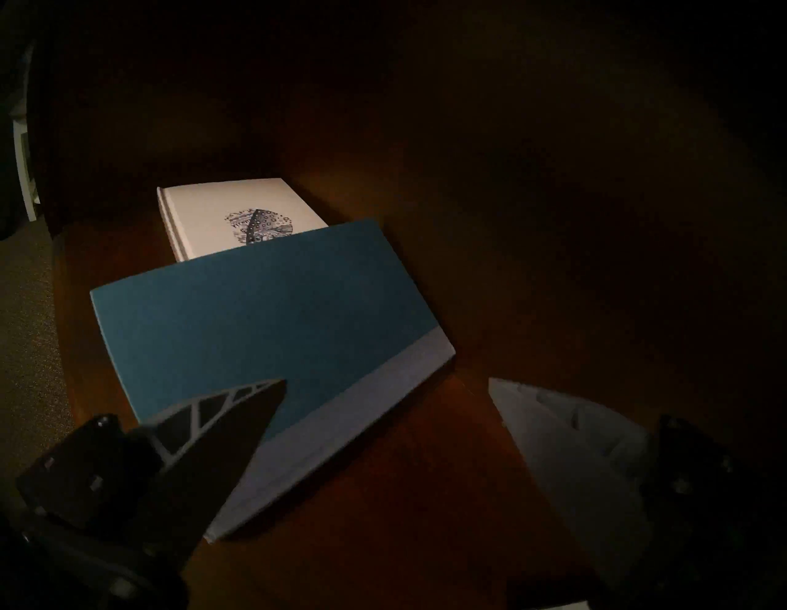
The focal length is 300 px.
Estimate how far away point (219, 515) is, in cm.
14.4
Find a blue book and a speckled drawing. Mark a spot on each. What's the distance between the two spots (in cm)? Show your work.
Blue book: at (321, 310), depth ~ 23.4 cm
Speckled drawing: at (252, 225), depth ~ 30.7 cm
Difference in the image plane ~ 12.6 cm
Depth difference = 30.7 - 23.4 = 7.3 cm
Straight-line distance = sqrt(difference in the image plane**2 + depth difference**2) = sqrt(12.6**2 + 7.3**2) = 14.6 cm
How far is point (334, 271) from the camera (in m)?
0.257
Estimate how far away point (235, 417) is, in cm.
7.8
